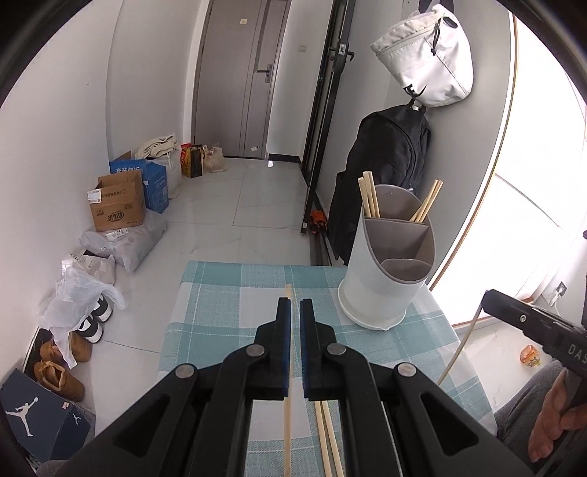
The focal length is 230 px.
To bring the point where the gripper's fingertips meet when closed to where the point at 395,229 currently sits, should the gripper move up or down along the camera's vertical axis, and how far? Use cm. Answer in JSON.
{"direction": "up", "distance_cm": 6.1}

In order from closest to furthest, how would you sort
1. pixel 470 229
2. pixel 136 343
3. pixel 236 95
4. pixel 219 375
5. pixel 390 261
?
pixel 219 375 → pixel 390 261 → pixel 470 229 → pixel 136 343 → pixel 236 95

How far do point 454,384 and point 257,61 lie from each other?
2517 millimetres

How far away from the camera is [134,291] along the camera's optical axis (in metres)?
0.71

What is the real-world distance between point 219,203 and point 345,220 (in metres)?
1.00

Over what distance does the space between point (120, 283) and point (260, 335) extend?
93.8 cm

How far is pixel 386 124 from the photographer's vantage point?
1.446 feet

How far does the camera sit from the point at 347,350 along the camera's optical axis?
7.2 cm

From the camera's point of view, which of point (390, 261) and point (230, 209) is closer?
point (390, 261)

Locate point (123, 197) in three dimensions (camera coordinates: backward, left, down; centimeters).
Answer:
(-73.7, 71.9, -22.3)

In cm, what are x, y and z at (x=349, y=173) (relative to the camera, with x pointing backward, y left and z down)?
(-59.0, -15.8, -21.4)

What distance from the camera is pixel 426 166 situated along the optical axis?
47.6 cm

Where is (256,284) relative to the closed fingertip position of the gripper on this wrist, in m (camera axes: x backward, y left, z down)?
(-0.196, 0.054, 0.016)

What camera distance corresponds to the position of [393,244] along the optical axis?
0.903ft

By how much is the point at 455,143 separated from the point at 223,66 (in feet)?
7.34

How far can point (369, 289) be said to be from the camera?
256 millimetres

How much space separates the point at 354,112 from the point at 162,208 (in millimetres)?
1160

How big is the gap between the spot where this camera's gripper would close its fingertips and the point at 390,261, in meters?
0.16

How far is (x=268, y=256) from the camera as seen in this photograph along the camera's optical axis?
102.7 centimetres

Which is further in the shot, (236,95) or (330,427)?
(236,95)

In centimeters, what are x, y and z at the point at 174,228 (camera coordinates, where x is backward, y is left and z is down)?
(-106.7, 62.4, -11.5)

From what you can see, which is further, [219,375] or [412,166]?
[412,166]

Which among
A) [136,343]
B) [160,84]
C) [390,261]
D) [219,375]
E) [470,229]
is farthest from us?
[160,84]

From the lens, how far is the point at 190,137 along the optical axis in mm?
1972

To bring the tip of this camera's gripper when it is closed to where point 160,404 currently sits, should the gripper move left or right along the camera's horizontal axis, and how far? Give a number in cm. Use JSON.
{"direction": "left", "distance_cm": 4.0}

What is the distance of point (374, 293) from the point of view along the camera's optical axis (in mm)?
254

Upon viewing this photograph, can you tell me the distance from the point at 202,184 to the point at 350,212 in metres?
1.32
